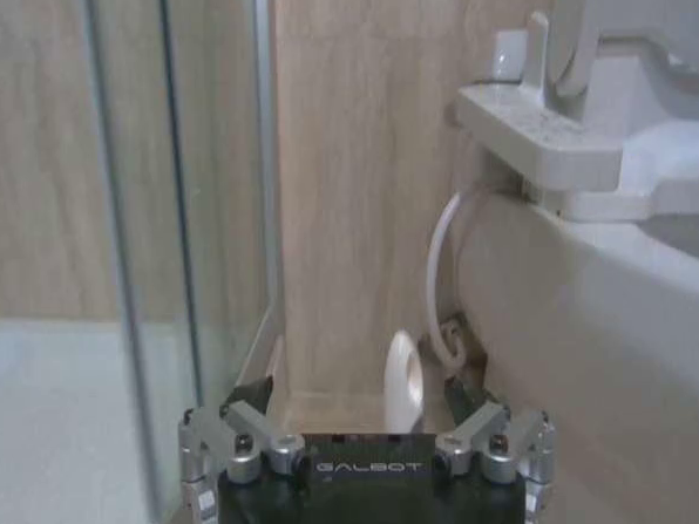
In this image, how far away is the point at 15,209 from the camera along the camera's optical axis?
75.6cm

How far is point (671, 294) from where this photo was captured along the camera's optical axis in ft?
0.978

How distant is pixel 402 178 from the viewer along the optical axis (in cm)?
75.5

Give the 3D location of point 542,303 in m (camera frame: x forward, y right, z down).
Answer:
(0.449, 0.227, 0.036)

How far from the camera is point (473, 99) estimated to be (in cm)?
48.6

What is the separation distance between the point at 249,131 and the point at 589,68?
0.516 meters

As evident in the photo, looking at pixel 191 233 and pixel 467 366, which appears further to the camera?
pixel 467 366

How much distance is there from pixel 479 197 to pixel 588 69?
206 millimetres

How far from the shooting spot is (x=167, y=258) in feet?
1.218

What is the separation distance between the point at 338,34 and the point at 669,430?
2.162 ft

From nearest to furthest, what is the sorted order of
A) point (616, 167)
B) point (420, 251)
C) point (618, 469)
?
point (616, 167)
point (618, 469)
point (420, 251)

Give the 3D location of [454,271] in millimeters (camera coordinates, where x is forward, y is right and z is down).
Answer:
(714, 195, 13)

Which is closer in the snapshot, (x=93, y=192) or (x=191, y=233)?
(x=191, y=233)

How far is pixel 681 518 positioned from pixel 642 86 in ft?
1.082

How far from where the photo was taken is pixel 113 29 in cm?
31.7

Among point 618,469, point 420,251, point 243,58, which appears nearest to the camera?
point 618,469

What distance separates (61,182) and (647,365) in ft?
3.130

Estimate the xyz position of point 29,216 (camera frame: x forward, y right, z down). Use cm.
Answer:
(75.9, -65.5, -7.0)

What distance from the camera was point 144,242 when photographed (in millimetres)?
346

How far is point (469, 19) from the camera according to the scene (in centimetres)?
71.7

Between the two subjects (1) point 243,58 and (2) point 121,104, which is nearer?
(2) point 121,104

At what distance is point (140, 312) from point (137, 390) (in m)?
0.054

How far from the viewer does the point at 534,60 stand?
0.514m
